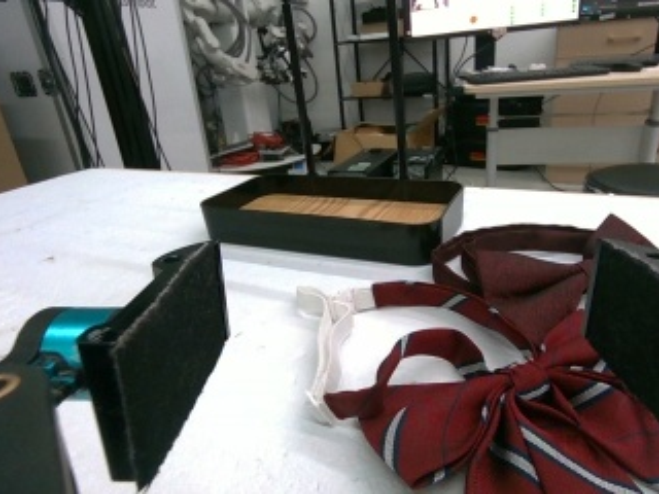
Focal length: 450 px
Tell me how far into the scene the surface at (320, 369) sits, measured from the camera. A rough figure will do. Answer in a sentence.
The range from the camera to the surface at (320, 369) is 0.2 m.
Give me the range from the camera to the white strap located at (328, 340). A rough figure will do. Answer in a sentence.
From where the picture was taken, the white strap located at (328, 340) is about 0.2 m away.
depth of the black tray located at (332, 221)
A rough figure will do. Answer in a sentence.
The camera is separated from the black tray located at (332, 221) by 0.3 m.
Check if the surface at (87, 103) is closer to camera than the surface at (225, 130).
Yes
